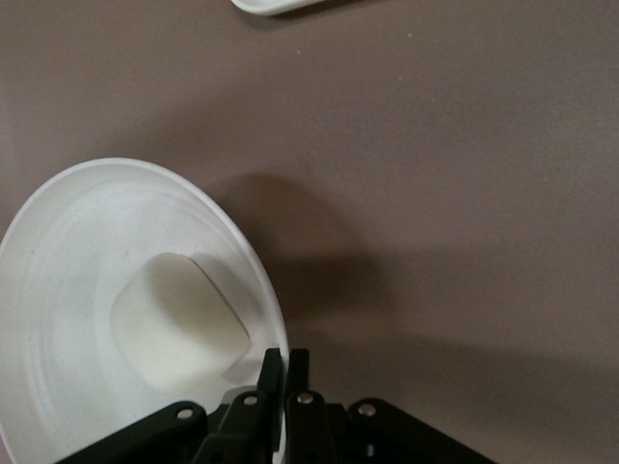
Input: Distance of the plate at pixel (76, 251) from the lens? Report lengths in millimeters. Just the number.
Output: 207
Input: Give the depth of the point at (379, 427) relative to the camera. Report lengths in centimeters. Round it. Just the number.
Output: 10
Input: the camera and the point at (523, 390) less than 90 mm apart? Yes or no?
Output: No
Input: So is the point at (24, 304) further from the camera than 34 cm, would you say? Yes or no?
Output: No
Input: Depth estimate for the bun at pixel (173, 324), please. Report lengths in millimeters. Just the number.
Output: 192
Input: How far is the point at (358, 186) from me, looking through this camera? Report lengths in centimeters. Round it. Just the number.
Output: 19
